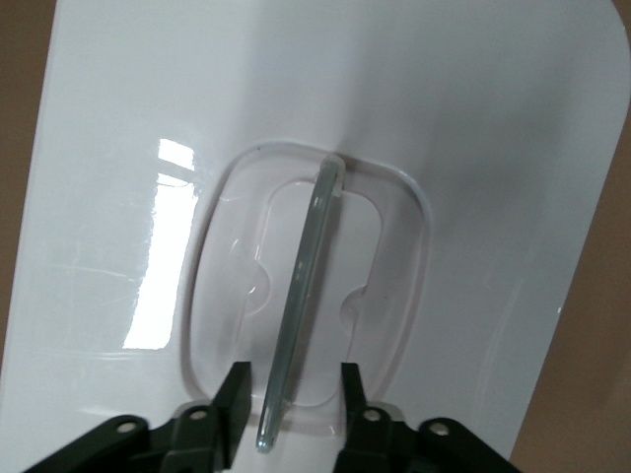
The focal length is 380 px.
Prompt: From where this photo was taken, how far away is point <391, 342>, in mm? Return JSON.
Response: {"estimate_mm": 185}

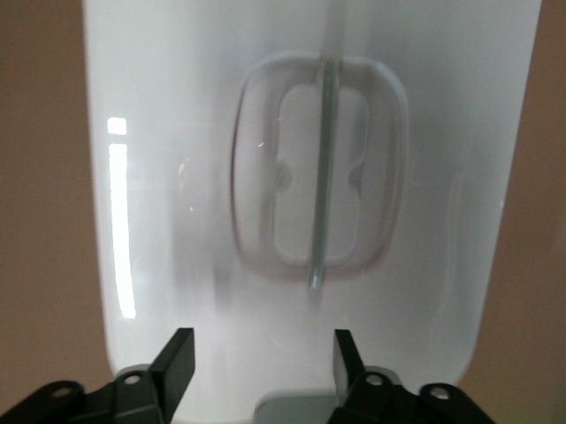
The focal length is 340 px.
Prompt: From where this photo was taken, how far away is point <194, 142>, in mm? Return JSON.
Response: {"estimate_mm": 194}

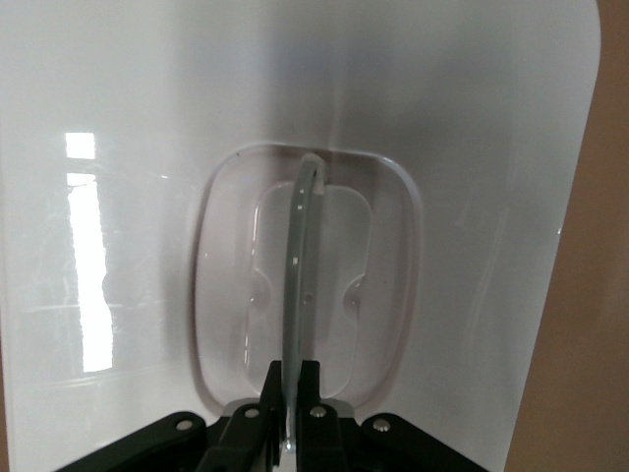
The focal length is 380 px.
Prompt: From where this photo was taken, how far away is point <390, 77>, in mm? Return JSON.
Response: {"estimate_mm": 183}

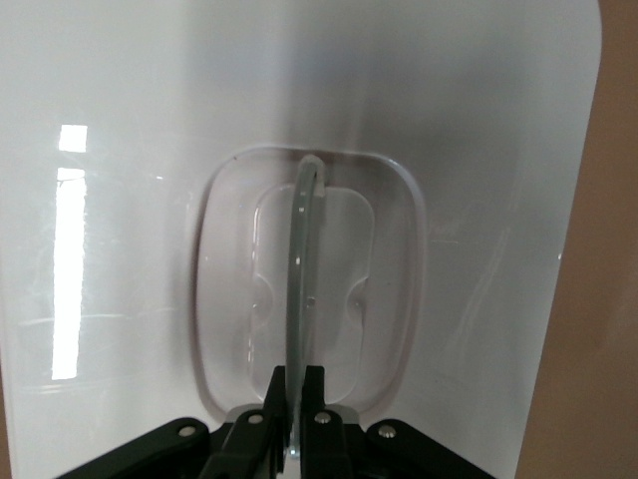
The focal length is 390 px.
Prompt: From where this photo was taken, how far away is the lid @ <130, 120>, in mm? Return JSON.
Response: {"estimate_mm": 177}

